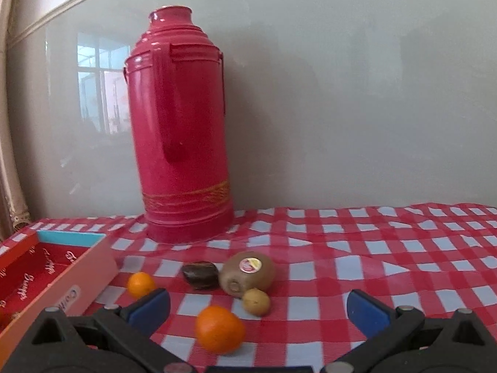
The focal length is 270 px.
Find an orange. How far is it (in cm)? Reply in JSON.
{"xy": [220, 331], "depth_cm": 19.6}
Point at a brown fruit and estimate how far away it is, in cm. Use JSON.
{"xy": [255, 299], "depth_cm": 24.1}
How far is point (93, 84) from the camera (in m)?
0.45
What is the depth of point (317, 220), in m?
0.44
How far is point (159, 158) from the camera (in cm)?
34.5
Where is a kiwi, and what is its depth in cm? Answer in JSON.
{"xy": [248, 270], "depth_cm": 26.0}
